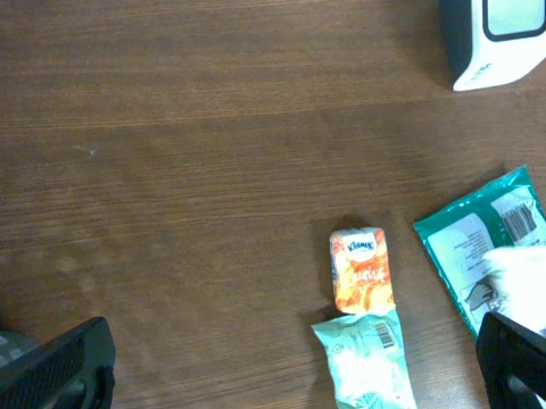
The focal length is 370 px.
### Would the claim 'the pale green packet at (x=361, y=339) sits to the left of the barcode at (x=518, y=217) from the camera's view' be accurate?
Yes.

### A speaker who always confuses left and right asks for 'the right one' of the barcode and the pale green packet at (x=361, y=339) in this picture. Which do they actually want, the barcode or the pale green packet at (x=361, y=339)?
The pale green packet.

